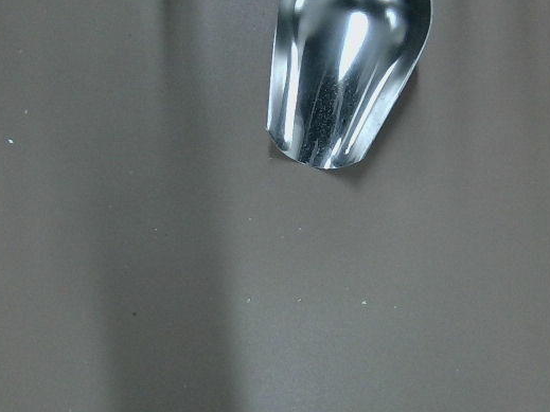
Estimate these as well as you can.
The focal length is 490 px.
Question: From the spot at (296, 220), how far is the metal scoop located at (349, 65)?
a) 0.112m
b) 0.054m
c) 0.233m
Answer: a

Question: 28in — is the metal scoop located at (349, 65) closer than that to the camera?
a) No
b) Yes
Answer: b

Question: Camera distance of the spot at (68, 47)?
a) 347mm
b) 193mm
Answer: a

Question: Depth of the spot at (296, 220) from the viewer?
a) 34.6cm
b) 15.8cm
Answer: a

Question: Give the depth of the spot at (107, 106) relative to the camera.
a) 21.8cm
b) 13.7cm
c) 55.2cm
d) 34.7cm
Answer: d

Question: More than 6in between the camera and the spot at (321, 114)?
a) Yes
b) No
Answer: a

